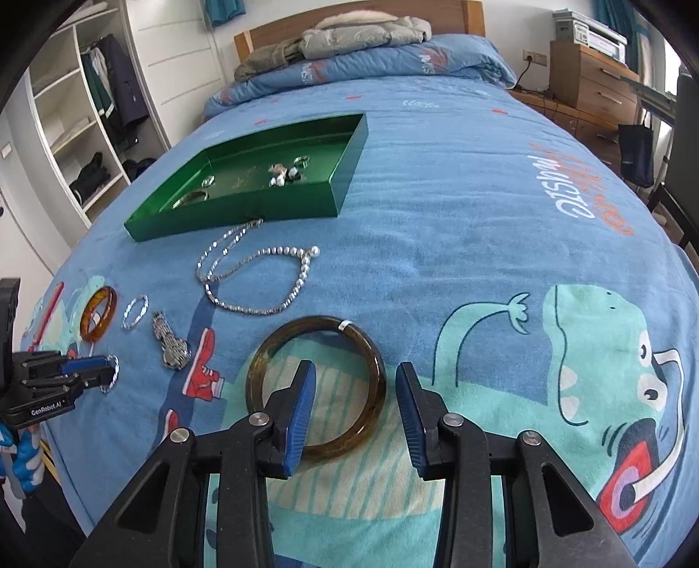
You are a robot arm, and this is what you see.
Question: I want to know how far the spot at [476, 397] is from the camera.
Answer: 11.3 centimetres

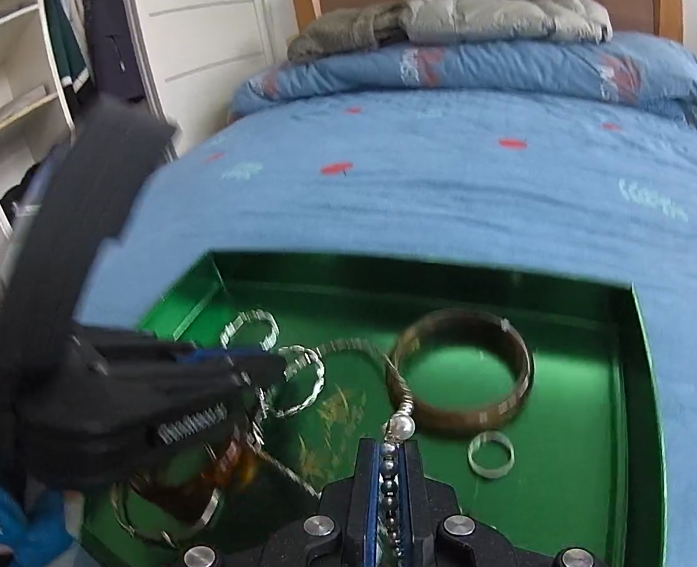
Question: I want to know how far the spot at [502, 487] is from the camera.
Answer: 13.5 centimetres

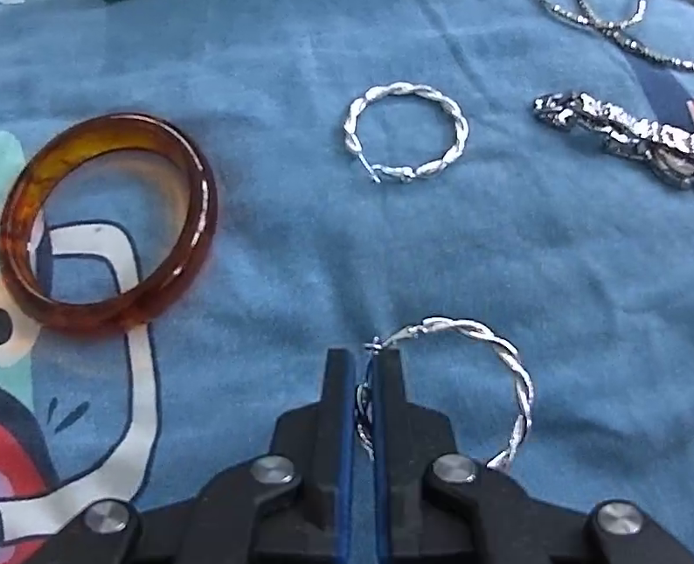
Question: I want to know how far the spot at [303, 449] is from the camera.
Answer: 8.6 centimetres

